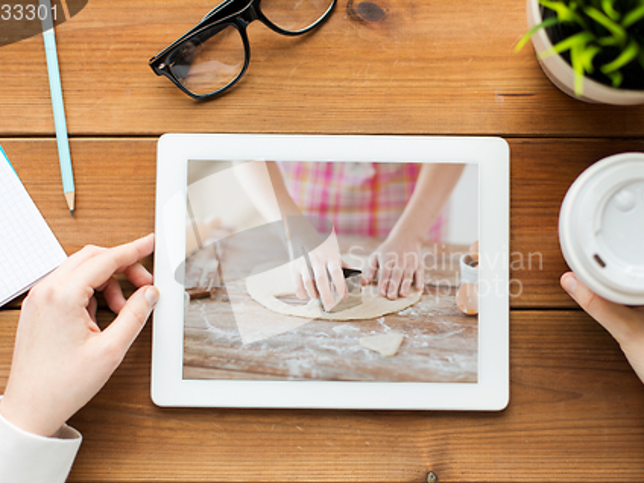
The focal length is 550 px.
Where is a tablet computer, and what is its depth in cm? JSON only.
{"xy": [340, 258], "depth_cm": 37.5}
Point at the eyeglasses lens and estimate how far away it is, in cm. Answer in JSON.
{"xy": [208, 59], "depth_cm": 38.0}
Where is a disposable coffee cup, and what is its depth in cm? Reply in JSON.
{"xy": [635, 228], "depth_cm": 32.5}
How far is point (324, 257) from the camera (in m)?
0.37
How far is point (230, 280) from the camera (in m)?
0.38
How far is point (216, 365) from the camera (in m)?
0.37
